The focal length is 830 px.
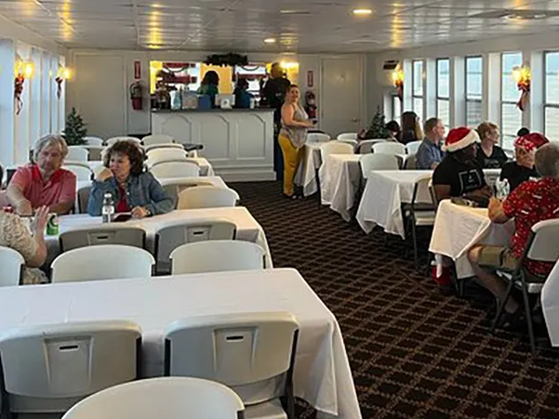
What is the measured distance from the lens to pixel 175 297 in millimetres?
3201

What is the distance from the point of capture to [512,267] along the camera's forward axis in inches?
194

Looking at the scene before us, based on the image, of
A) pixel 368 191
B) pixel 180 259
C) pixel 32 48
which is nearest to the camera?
pixel 180 259

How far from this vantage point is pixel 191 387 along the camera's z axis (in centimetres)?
203

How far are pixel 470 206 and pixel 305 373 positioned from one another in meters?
3.11

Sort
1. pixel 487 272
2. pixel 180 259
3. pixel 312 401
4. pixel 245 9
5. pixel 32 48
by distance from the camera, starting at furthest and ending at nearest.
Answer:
pixel 32 48
pixel 245 9
pixel 487 272
pixel 180 259
pixel 312 401

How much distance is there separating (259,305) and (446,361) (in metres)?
1.86

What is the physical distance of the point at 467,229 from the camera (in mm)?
5481

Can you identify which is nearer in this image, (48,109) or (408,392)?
(408,392)

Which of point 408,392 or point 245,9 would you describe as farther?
point 245,9

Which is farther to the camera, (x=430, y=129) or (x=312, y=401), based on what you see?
(x=430, y=129)

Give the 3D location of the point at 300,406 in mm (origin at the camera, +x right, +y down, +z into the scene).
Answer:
(101, 924, 3914)

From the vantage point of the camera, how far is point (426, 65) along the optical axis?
1346 cm

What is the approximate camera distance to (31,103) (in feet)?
32.8

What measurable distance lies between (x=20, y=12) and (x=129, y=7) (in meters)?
1.12

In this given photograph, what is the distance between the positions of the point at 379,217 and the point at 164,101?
731cm

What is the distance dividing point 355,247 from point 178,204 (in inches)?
100

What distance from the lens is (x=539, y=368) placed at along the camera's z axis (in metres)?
4.46

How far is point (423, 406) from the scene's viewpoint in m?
3.93

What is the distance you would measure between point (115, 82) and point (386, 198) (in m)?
8.46

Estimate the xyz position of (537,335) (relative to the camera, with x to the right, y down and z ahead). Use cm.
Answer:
(157, 77, 501)

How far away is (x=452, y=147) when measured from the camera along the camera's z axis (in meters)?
6.23

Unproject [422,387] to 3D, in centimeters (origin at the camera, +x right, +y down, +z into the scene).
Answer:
(72, 90, 418)
